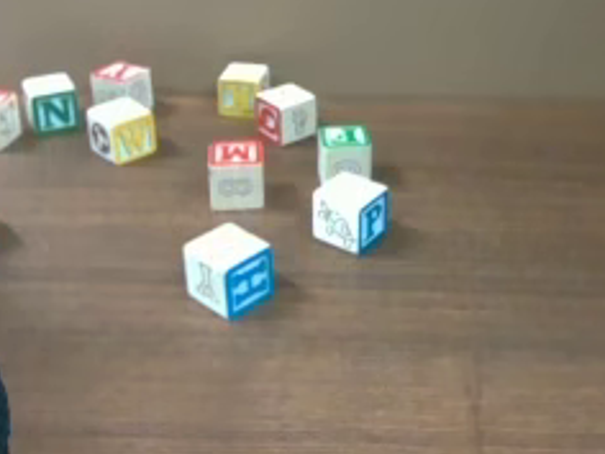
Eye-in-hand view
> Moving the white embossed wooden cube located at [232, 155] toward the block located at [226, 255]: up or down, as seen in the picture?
down
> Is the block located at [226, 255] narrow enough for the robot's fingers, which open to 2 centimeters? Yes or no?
no
